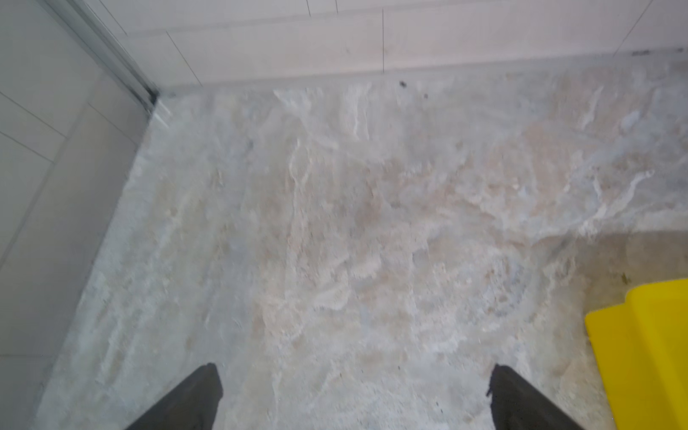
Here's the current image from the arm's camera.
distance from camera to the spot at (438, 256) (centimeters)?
29.7 centimeters.
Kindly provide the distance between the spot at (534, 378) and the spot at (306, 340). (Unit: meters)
They're about 0.210 meters apart.
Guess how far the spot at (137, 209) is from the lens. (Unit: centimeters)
38.1 centimeters or so.
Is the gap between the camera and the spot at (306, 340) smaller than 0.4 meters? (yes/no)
yes
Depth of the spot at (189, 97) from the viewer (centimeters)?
Close to 45.3 centimeters.
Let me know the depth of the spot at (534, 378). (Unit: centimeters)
Depth: 24.5 centimeters.
